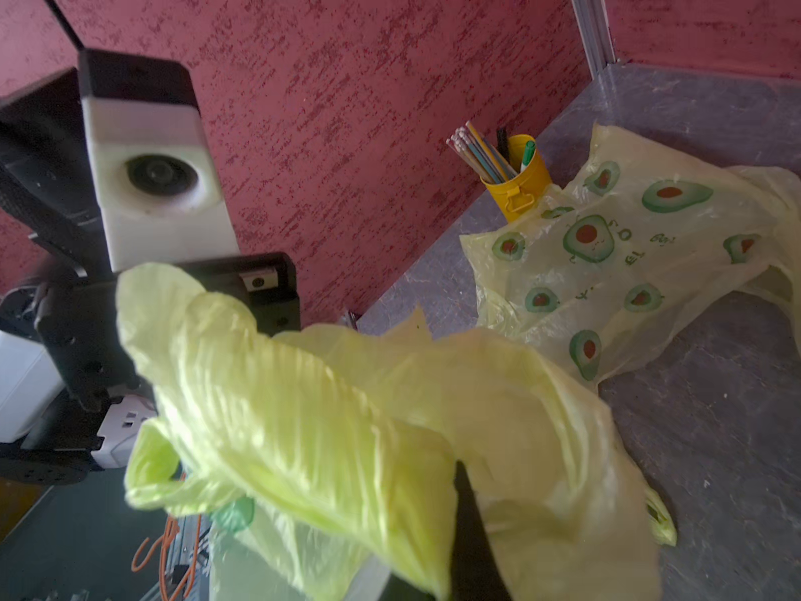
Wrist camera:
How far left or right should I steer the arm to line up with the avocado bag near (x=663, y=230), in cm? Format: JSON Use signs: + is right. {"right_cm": 27.5}
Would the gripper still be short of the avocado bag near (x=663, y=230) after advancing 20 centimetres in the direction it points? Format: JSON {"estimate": true}
